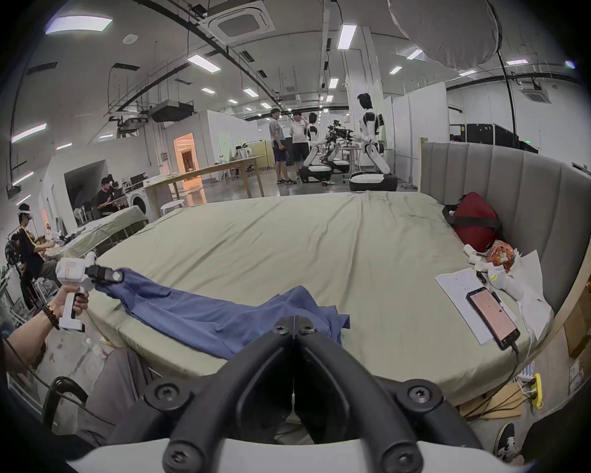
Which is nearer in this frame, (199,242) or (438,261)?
(438,261)

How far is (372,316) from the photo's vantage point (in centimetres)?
31.4

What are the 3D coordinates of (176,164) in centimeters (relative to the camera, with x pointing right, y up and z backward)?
(-516.7, 317.1, -653.8)

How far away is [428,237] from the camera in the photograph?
53.3 centimetres

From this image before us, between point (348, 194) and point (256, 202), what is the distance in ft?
1.958

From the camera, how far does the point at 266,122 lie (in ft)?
23.398

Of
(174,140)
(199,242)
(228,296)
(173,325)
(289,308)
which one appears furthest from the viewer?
(174,140)

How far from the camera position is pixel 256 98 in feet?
21.614

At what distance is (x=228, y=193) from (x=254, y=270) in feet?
15.130

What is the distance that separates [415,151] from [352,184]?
1.455 metres

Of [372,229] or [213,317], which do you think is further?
[372,229]

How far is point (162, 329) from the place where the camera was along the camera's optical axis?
296 mm

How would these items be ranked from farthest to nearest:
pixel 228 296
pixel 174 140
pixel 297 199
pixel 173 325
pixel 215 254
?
1. pixel 174 140
2. pixel 297 199
3. pixel 215 254
4. pixel 228 296
5. pixel 173 325

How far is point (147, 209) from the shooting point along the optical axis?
229.8 cm

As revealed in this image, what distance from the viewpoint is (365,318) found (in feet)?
1.022

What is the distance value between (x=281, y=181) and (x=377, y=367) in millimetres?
4515

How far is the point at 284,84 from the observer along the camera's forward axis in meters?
6.570

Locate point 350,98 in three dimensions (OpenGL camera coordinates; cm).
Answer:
(173.7, 436.8, -462.4)

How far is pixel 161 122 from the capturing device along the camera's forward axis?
5.560 m

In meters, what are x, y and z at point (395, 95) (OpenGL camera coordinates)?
(4.207, 5.951, -5.484)

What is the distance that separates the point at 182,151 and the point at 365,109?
7.511 metres

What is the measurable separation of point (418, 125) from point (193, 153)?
25.239 ft

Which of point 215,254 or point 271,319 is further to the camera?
point 215,254
